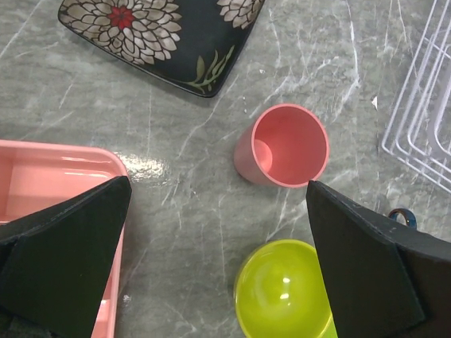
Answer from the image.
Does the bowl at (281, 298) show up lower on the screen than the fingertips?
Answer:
Yes.
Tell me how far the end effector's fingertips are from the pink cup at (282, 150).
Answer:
232 mm.
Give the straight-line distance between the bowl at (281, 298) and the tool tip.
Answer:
256 mm.
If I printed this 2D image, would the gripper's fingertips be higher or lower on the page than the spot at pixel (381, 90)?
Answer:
Lower.
